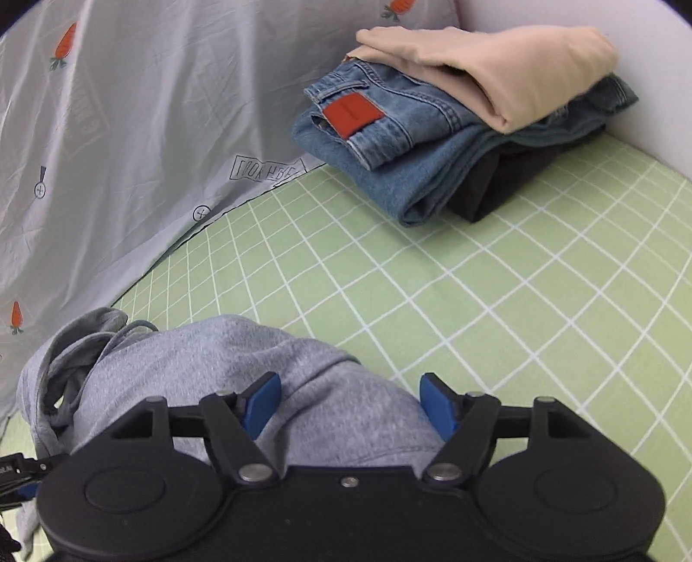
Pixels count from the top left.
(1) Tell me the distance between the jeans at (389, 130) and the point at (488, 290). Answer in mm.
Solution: 139 mm.
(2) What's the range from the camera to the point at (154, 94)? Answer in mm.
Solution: 306 mm.
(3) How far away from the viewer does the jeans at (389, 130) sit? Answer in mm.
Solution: 216 mm.
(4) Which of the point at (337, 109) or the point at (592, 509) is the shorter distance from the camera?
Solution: The point at (592, 509).
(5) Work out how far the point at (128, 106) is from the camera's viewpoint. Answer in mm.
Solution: 304 mm.
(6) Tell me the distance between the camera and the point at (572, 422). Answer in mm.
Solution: 69 mm.
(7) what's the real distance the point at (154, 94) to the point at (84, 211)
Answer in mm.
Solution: 214 mm.
